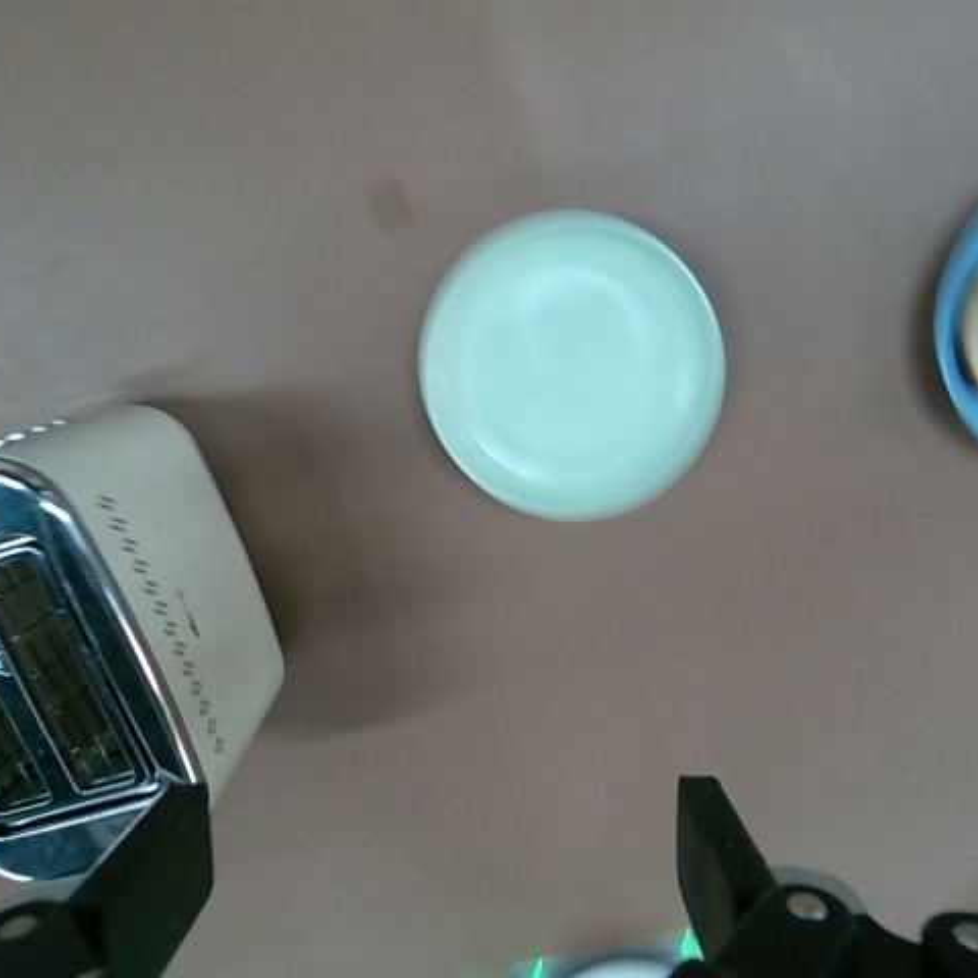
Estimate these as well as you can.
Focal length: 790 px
Relative to the gripper, the mint-green plate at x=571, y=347 is on the right.
The along-axis distance from the fingertips to the mint-green plate works out to 38.5cm.
Aligning the fingers with the mint-green plate, as seen in the wrist camera, takes a vertical move of 13.1cm up.
